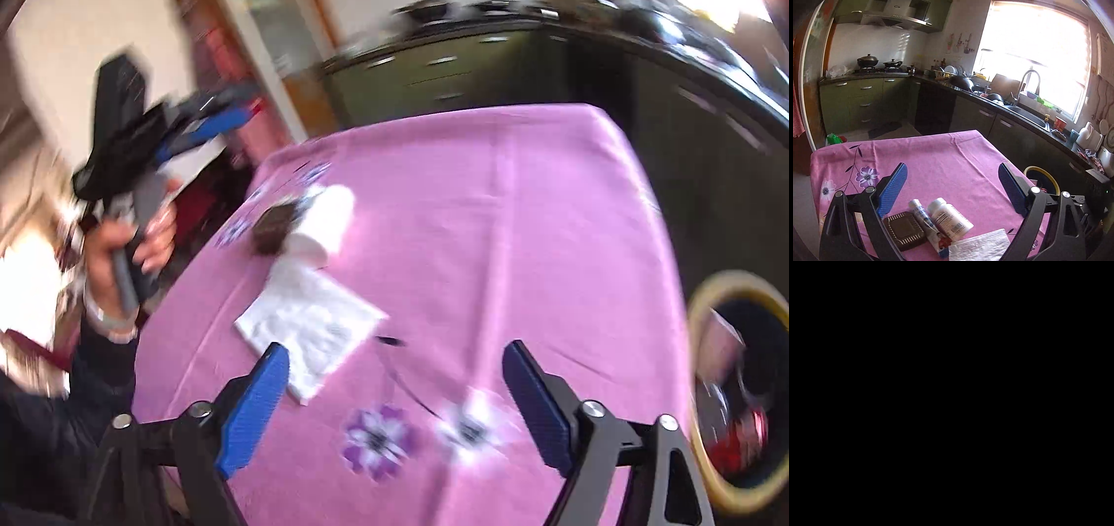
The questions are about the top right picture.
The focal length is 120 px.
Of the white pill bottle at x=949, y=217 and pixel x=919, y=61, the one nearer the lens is the white pill bottle at x=949, y=217.
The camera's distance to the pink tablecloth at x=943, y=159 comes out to 354 millimetres.
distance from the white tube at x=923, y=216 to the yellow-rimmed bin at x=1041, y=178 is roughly 596 millimetres
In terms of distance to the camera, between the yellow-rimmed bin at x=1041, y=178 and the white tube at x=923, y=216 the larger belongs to the yellow-rimmed bin.
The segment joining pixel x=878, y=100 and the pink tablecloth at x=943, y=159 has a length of 1411 millimetres.
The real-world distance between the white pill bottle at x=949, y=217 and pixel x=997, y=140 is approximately 778 millimetres.
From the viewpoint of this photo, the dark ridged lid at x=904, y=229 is 137 millimetres away.
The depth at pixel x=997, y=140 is 862 millimetres.
